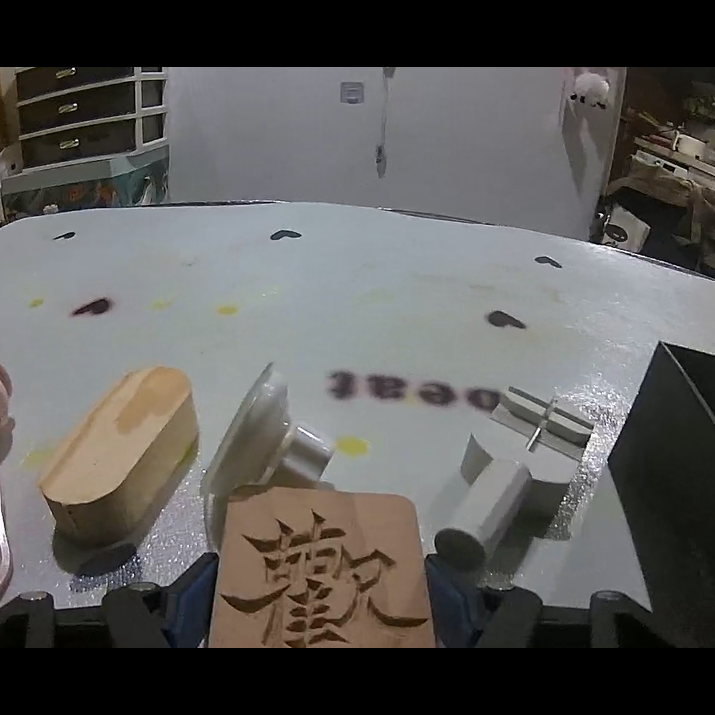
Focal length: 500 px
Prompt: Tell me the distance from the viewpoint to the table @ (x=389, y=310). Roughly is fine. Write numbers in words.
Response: Thirty-four centimetres.

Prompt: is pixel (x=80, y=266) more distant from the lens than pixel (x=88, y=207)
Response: No.

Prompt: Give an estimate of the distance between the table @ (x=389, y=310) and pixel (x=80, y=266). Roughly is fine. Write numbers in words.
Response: Twenty-eight centimetres.

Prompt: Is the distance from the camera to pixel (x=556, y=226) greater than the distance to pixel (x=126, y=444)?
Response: Yes.

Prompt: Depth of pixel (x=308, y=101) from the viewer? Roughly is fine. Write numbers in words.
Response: One hundred fourteen centimetres.

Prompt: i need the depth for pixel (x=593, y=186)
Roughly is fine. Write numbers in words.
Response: One hundred eighteen centimetres.

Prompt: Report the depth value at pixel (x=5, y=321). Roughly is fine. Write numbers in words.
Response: Thirty-one centimetres.

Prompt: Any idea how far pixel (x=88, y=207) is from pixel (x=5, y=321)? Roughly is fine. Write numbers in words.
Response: Seventy-nine centimetres.

